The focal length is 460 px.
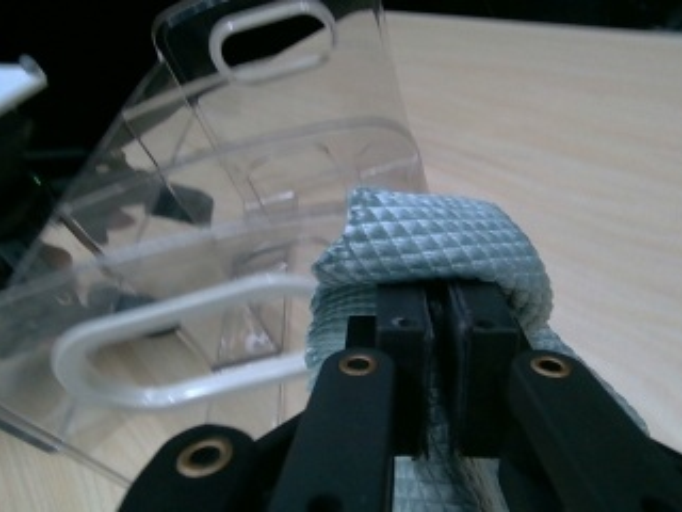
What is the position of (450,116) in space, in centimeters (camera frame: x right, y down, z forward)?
(9.6, -12.2, 39.8)

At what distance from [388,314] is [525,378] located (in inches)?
1.01

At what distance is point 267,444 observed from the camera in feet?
0.22

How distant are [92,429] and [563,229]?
11.64 inches

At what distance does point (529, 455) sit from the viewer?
64 mm

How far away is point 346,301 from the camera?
9.9 cm

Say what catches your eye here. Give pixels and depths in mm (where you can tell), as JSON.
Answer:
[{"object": "organiser", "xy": [250, 193]}, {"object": "cloth", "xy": [431, 233], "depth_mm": 92}]

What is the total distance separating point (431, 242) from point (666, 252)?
21.5 centimetres

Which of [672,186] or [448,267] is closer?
[448,267]

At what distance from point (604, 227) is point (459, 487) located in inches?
9.23

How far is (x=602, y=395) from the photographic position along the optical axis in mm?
59

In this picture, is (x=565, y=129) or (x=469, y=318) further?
(x=565, y=129)

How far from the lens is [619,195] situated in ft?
0.91

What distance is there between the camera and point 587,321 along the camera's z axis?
0.733ft

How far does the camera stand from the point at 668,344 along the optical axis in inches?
7.97

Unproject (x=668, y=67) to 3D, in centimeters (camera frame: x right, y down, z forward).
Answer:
(27.1, -15.7, 35.9)

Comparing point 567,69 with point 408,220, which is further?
point 567,69

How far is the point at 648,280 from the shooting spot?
0.23m
